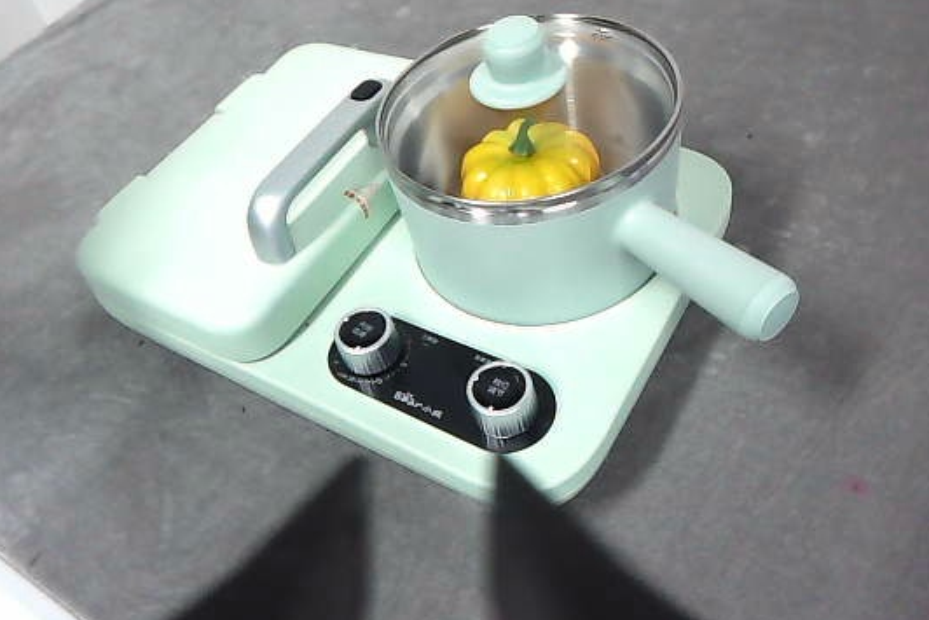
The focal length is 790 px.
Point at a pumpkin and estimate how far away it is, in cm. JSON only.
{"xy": [531, 163], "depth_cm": 43.8}
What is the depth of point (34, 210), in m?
0.69
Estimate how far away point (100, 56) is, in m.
0.85
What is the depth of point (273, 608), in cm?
7.9
